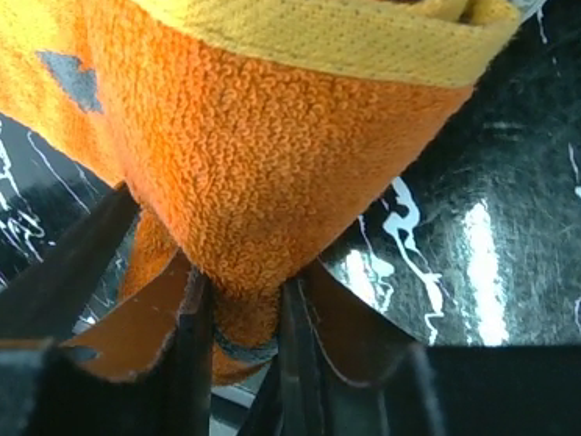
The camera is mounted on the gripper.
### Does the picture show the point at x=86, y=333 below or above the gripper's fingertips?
Below.

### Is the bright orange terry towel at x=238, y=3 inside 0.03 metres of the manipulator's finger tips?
No.

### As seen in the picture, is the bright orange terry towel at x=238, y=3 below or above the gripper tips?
Above.

